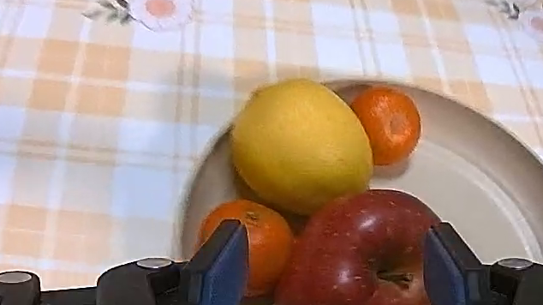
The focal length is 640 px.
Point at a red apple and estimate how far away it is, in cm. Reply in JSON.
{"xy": [349, 290], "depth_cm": 21.5}
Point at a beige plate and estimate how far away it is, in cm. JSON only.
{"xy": [468, 167], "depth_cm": 33.3}
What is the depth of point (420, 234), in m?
0.228
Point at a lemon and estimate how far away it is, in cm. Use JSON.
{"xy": [301, 152], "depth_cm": 25.7}
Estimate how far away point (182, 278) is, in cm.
10.7
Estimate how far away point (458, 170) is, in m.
0.331
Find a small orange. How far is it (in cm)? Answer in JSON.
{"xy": [387, 112], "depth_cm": 30.7}
